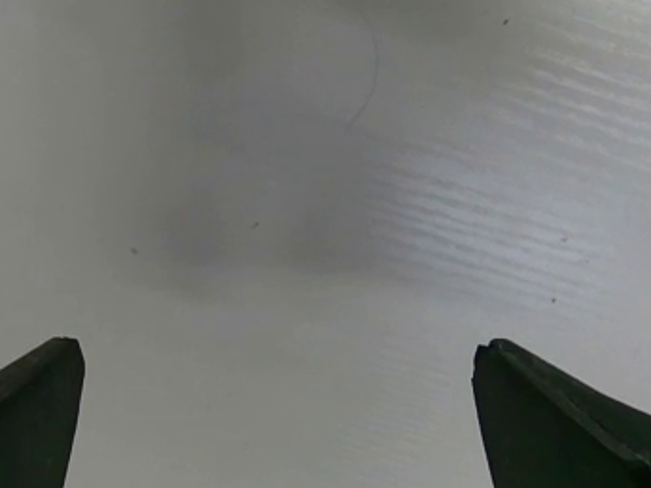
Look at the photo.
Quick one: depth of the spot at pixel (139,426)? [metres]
about 0.270 metres

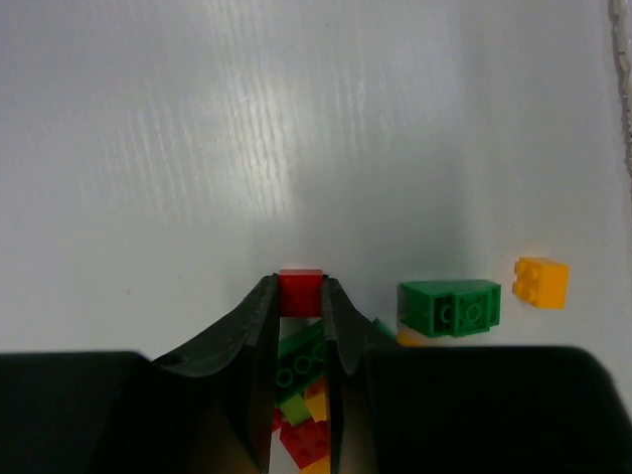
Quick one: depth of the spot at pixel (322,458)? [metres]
about 0.147 metres

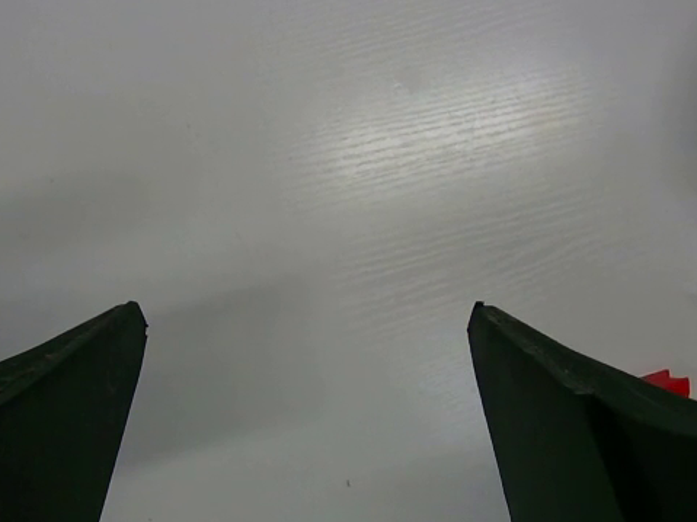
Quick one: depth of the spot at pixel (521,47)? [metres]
about 0.285 metres

